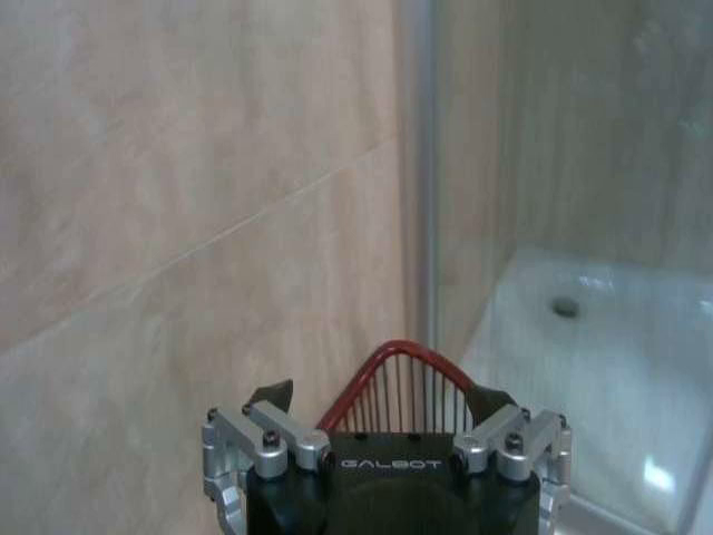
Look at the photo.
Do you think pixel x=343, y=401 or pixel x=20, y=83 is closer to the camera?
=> Pixel x=20, y=83.
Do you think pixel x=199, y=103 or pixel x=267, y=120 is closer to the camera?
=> Pixel x=199, y=103.
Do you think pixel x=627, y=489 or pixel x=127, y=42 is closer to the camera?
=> Pixel x=127, y=42.
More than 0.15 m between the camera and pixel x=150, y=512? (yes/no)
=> Yes.
